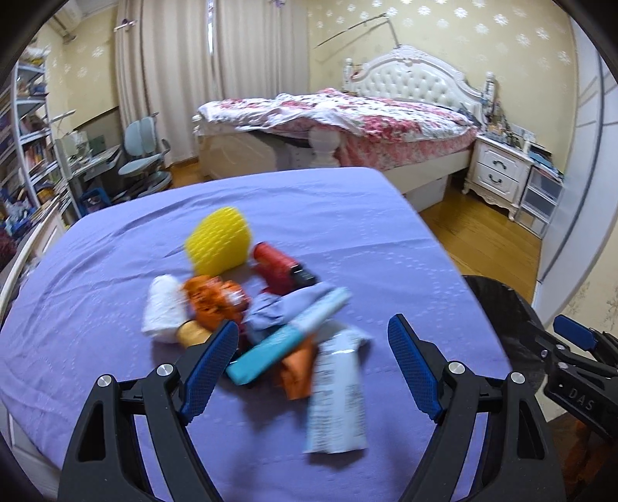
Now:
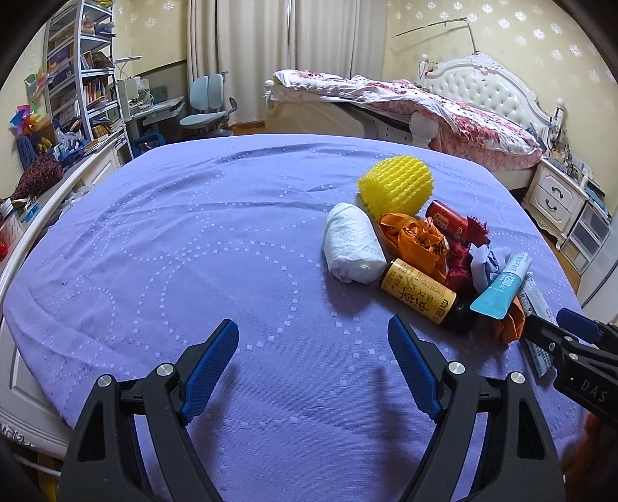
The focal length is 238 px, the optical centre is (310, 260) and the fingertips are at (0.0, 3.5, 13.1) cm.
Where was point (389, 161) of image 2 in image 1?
[207, 218]
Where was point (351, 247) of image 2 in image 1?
[145, 321]
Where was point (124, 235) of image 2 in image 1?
[54, 315]
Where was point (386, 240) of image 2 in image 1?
[189, 302]
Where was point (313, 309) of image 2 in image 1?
[142, 365]
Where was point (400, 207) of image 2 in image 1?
[204, 267]
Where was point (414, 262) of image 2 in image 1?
[204, 322]
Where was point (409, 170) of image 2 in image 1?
[218, 226]
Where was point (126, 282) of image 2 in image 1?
[56, 351]
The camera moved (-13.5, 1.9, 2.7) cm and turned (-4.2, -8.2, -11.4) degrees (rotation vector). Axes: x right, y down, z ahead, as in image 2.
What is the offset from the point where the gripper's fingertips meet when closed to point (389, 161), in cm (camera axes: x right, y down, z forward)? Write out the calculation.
Same point in image 1: (207, 218)
Lens distortion: too large to triangulate
Depth by eye ≈ 20.2 cm
Right of the camera ≈ 7.5 cm
Down from the camera ≈ -9.3 cm
Offset = (right, down, depth) − fingertips = (7.5, -9.3, 20.2) − (0.0, 3.5, 13.1) = (7.5, -12.8, 7.1) cm
If I closed now, would that point be between the fingertips? no
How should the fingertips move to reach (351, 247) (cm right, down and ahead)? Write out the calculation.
Same point in image 1: (145, 321)
Lens distortion: too large to triangulate
Depth by eye ≈ 14.3 cm
Right of the camera = (x − centre x) × depth ÷ focal length = (351 − 310) × 14.3 ÷ 238 = 2.5 cm
Down from the camera = (y − centre y) × depth ÷ focal length = (247 − 260) × 14.3 ÷ 238 = -0.8 cm
Offset = (right, down, depth) − fingertips = (2.5, -0.8, 14.3) − (0.0, 3.5, 13.1) = (2.5, -4.3, 1.2) cm
If I closed now, would that point be between the fingertips? no
